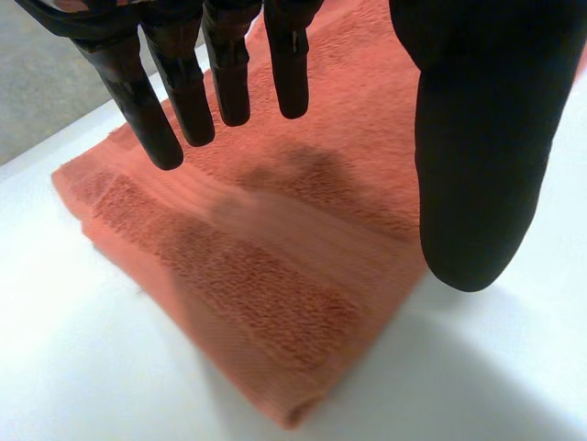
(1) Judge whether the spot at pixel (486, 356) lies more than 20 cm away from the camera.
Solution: Nope
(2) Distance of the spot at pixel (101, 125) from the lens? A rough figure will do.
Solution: 52 cm
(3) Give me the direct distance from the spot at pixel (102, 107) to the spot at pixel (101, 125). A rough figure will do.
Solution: 11 cm
